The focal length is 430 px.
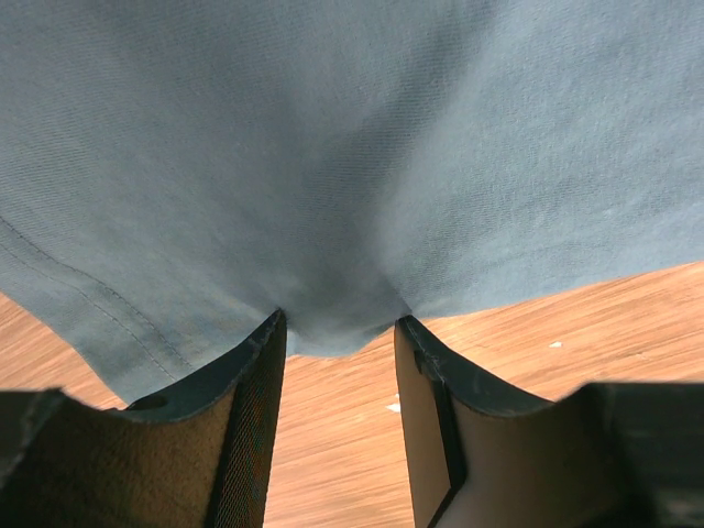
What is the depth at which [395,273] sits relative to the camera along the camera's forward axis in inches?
5.21

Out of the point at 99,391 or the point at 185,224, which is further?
the point at 99,391

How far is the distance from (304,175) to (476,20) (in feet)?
0.167

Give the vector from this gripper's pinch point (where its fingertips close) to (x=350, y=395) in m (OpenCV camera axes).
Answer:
(0.002, 0.038, 0.038)

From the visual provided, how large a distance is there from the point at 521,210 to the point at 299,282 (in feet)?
0.221

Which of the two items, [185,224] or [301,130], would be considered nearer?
[301,130]

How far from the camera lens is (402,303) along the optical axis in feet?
0.468

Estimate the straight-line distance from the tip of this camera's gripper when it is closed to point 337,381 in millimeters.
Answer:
42

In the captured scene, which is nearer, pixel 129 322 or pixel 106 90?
pixel 106 90

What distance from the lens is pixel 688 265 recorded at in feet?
0.451

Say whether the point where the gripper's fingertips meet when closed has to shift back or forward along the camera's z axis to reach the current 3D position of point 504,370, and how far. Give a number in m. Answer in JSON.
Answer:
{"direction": "forward", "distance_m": 0.026}

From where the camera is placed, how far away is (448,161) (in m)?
0.107

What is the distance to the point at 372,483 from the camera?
0.253 m

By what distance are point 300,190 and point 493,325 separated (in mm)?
88

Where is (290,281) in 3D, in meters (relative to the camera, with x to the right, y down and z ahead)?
(-0.019, 0.004, 0.133)

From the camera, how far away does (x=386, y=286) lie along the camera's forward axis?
0.448ft

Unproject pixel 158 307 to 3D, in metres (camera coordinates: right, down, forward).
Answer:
(-0.066, 0.014, 0.146)

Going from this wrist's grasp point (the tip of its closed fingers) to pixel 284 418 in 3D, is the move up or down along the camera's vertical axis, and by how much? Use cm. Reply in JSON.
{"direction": "down", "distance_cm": 5.2}

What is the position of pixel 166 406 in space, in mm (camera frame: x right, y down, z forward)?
(-30, 23, 70)

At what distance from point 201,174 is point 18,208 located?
0.171ft

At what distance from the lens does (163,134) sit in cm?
10.1

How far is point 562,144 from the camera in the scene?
0.105 meters

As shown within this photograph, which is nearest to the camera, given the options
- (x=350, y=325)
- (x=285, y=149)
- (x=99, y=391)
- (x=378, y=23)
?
(x=378, y=23)

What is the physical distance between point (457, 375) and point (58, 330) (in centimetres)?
13.9

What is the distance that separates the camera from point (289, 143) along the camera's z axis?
103 mm

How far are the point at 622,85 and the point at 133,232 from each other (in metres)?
0.130

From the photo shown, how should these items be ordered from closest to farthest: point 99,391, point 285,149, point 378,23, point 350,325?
point 378,23 < point 285,149 < point 350,325 < point 99,391
